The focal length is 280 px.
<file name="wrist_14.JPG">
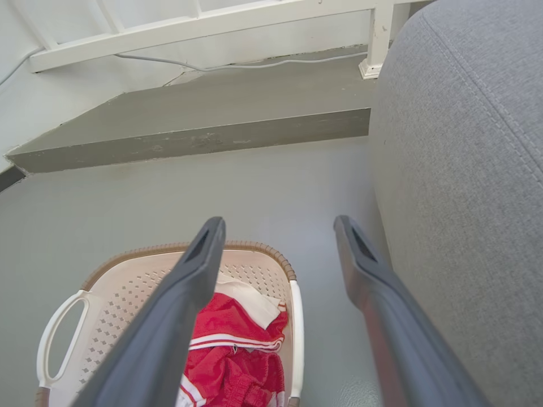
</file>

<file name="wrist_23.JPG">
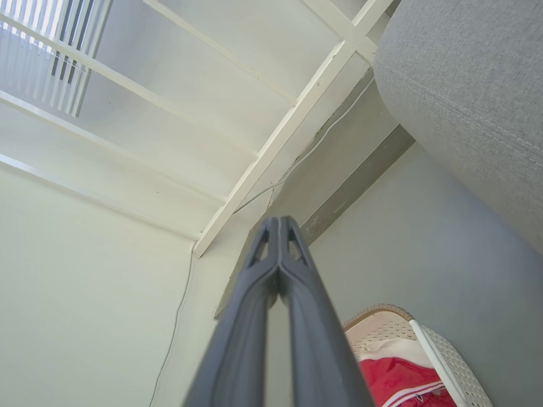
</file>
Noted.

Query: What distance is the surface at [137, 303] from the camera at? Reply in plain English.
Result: As far as I can tell, the surface at [137, 303] is 913 mm from the camera.
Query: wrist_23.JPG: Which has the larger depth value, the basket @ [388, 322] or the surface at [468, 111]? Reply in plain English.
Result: For the basket @ [388, 322] versus the surface at [468, 111], the deeper object is the basket @ [388, 322].
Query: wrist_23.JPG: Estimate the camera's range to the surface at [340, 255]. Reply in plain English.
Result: As far as I can tell, the surface at [340, 255] is 713 mm from the camera.
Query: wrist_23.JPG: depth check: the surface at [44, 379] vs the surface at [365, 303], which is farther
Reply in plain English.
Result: Comparing the surface at [44, 379] with the surface at [365, 303], the object at greater depth is the surface at [44, 379].
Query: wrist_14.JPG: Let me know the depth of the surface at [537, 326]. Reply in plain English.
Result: The picture puts the surface at [537, 326] at a depth of 123 mm.
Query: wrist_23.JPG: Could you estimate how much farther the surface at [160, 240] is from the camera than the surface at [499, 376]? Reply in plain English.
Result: The depth offset of the surface at [160, 240] relative to the surface at [499, 376] is 607 mm.
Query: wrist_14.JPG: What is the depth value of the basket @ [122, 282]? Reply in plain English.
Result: The basket @ [122, 282] appears at a camera distance of 380 mm.
